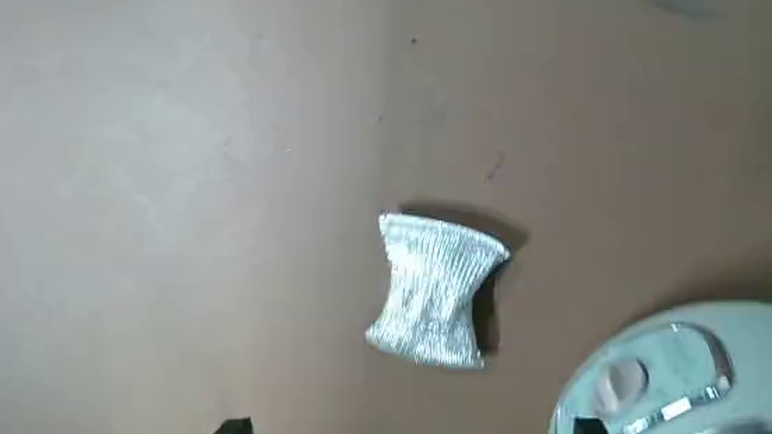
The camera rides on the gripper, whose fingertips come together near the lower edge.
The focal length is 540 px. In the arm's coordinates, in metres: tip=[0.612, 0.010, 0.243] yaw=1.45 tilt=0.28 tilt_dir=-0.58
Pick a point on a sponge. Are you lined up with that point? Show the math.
Sponge: pixel (436, 286)
Where the gripper would land: (479, 191)
Offset right in the image ≈ -0.030 m
Offset up in the image ≈ -0.069 m
Image right, in the arm's axes = (cos(yaw), sin(yaw)) = (cos(1.45), sin(1.45)) = (0.121, 0.993)
Image up, in the arm's axes = (-sin(yaw), cos(yaw)) = (-0.993, 0.121)
Move = offset right * image right + offset up * image up = -0.030 * (0.121, 0.993) + (-0.069) * (-0.993, 0.121) = (0.065, -0.038) m
New position = tip + move = (0.612, 0.010) + (0.065, -0.038) = (0.677, -0.028) m
Length of the move = sqrt(0.065^2 + (-0.038)^2) = 0.075 m
Lined up (within 0.02 m)? 0.075 >= 0.02, so no
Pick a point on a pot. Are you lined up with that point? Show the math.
Pot: pixel (754, 413)
Where the gripper would land: (479, 191)
Offset right in the image ≈ 0.149 m
Offset up in the image ≈ -0.076 m
Image right, in the arm's axes = (cos(yaw), sin(yaw)) = (cos(1.45), sin(1.45)) = (0.121, 0.993)
Image up, in the arm's axes = (-sin(yaw), cos(yaw)) = (-0.993, 0.121)
Move = offset right * image right + offset up * image up = 0.149 * (0.121, 0.993) + (-0.076) * (-0.993, 0.121) = (0.093, 0.139) m
New position = tip + move = (0.612, 0.010) + (0.093, 0.139) = (0.705, 0.149) m
Length of the move = sqrt(0.093^2 + 0.139^2) = 0.167 m
Lined up (within 0.02 m)? 0.167 >= 0.02, so no
